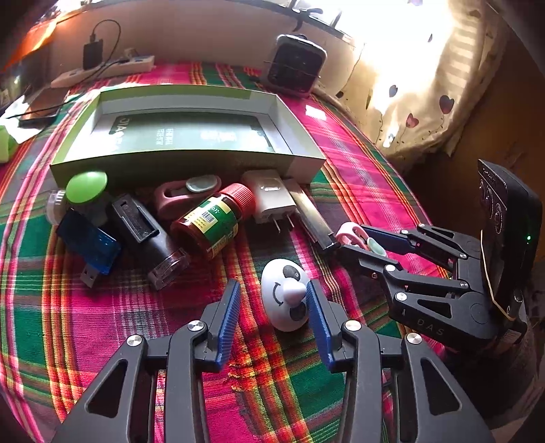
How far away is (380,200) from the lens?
0.26 meters

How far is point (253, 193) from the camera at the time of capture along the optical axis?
0.15m

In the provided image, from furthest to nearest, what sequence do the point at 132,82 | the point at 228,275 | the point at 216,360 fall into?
the point at 132,82
the point at 228,275
the point at 216,360

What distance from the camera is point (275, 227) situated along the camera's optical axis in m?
0.17

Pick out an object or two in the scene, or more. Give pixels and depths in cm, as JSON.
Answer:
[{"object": "red-capped bottle", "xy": [211, 222], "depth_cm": 11.2}, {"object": "open green box", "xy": [191, 162], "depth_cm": 13.9}, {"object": "white panda toy", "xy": [288, 300], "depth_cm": 11.4}, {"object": "curtain", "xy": [426, 112], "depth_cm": 43.3}]

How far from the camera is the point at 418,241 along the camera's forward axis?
0.15 metres

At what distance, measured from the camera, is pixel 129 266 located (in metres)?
0.11

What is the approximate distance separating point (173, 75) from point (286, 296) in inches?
17.17

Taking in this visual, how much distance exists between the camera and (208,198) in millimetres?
123

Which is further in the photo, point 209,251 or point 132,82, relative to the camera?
point 132,82

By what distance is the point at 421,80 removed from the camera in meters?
0.39

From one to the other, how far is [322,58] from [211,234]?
1.398 feet

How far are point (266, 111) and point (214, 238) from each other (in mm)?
238

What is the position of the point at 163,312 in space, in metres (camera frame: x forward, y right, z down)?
(0.104, -0.063, 0.047)

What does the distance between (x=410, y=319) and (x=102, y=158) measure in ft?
0.72

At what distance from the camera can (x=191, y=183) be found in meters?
0.13

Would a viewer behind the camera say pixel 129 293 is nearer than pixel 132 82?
Yes

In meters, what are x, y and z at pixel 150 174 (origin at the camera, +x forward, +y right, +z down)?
(0.133, -0.090, -0.042)
